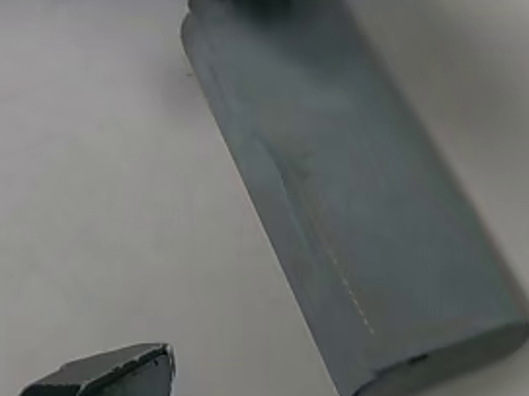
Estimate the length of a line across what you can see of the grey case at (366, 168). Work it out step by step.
Real size ≈ 5.8 cm
Endpoints: (260, 216), (428, 141)
Size in the image = √((428 − 260)² + (216 − 141)²) = 184 px
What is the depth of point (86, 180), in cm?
26.0
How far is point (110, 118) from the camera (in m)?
0.273
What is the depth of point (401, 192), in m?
0.231
